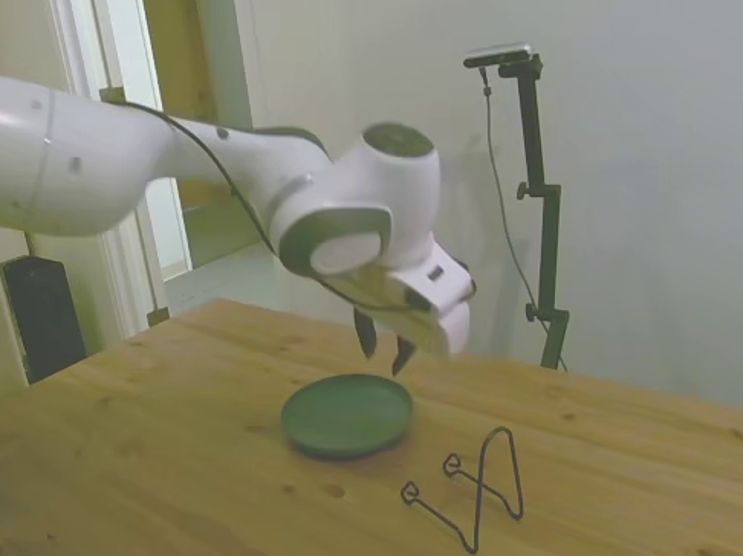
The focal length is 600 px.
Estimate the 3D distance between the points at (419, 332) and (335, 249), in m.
0.181
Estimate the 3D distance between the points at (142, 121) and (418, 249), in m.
0.296
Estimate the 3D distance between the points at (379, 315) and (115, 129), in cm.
38.8
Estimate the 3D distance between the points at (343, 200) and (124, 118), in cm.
19.9
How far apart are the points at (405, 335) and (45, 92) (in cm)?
46.2
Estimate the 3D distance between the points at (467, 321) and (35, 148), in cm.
45.5
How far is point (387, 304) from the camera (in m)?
0.685
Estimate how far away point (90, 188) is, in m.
0.426
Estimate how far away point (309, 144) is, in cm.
61.9
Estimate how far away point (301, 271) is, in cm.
56.6
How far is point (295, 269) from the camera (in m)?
0.567
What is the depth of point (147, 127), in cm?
49.4
